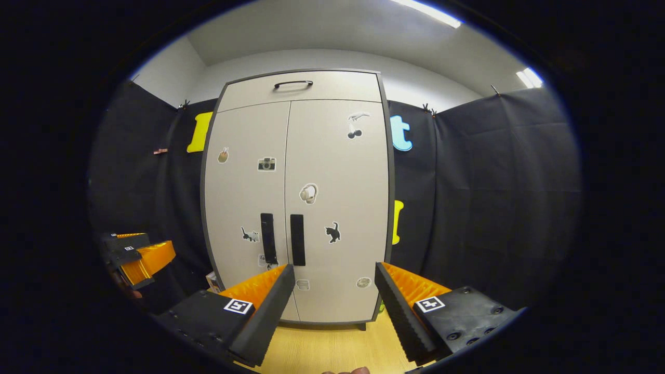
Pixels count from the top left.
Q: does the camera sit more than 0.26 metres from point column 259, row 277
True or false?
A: False
